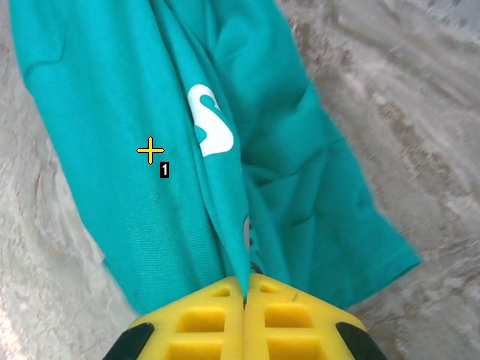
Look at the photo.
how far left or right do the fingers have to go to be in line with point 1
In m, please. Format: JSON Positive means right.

{"right_m": -0.036}

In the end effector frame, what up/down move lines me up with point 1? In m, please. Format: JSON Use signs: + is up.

{"up_m": 0.034}

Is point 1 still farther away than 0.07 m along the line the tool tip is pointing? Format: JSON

{"result": false}

